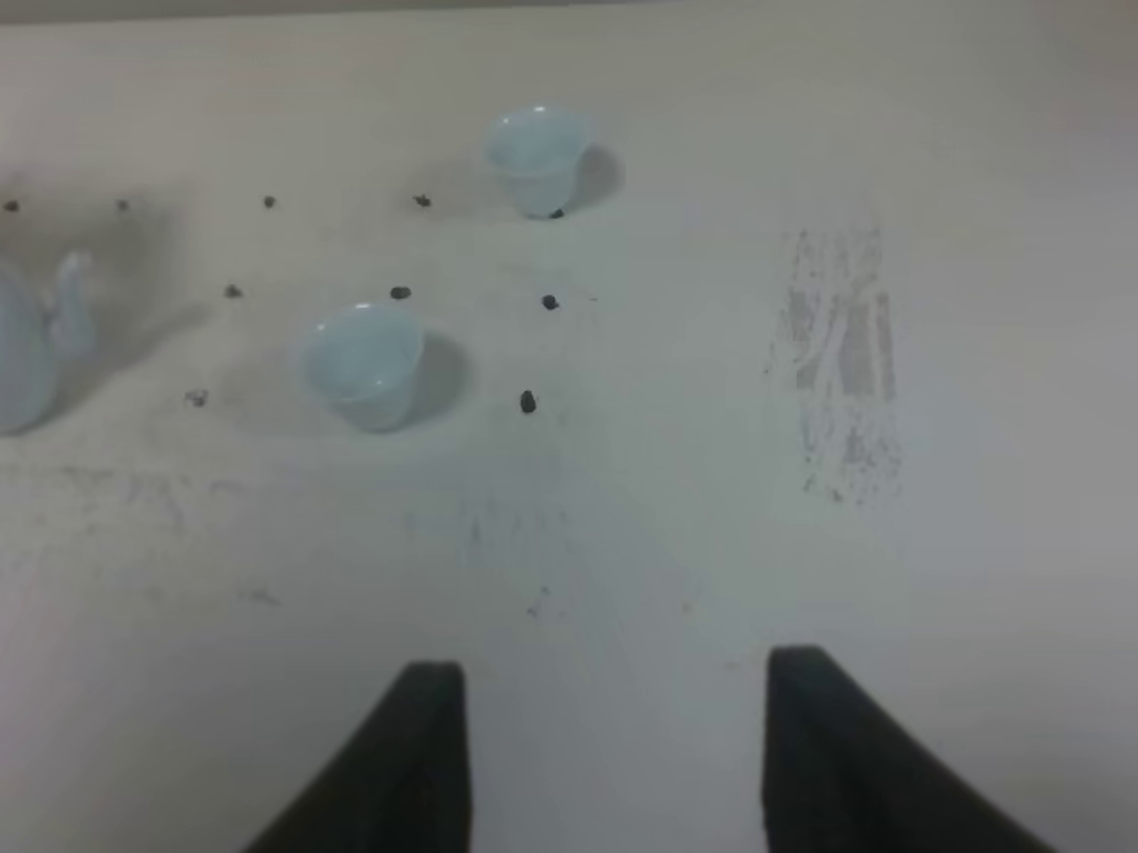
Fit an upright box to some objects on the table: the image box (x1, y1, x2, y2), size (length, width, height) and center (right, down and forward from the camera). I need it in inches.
1. light blue cup: [299, 304, 425, 432], [2.1, 1.9, 1.6], [-3.4, -0.8, 18.8] in

